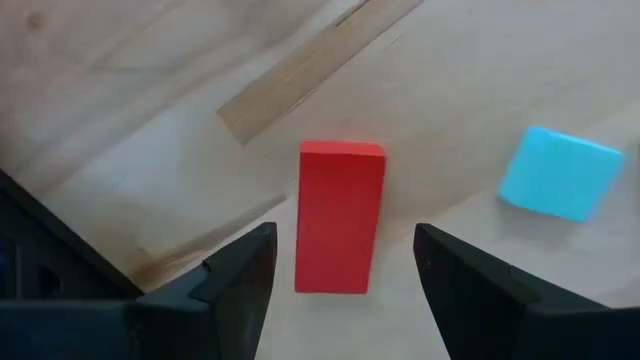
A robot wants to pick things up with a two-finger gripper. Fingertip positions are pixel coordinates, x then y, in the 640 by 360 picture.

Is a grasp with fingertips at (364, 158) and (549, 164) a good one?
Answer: No

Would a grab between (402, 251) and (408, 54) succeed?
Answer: No

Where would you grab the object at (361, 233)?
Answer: [[270, 208], [395, 214]]

